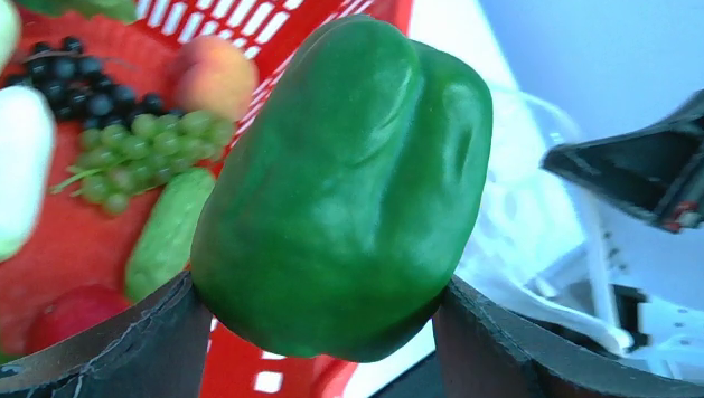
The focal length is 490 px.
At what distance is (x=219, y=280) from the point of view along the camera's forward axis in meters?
0.11

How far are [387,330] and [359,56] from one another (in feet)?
0.20

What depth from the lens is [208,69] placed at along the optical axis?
1.327 ft

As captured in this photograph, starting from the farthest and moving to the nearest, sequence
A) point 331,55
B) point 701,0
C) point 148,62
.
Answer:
point 701,0
point 148,62
point 331,55

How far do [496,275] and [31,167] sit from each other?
51.1 centimetres

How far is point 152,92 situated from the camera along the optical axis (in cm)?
39.3

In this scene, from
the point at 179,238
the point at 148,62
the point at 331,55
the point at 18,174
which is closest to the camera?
the point at 331,55

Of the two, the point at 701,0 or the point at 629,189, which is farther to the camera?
the point at 701,0

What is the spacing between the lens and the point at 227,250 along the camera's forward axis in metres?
0.11

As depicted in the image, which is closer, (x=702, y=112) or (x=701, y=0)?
(x=702, y=112)

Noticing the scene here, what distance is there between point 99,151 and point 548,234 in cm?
60.6

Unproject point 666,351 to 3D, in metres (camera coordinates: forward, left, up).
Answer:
(0.499, -0.323, -0.158)

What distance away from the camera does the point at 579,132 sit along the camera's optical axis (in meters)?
0.79

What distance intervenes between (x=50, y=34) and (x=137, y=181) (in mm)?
148

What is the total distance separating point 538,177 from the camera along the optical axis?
2.456 ft

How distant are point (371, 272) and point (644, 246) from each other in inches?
33.86

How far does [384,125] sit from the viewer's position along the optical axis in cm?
10.8

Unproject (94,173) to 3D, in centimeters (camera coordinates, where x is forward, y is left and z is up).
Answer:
(36.7, 20.4, 2.0)

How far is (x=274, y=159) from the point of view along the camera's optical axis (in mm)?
110

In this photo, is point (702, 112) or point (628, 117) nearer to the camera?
point (702, 112)

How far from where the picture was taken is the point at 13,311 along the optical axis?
1.061 feet

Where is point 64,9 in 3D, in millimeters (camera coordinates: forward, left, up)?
(364, 224, 147)

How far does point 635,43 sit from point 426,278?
0.75m
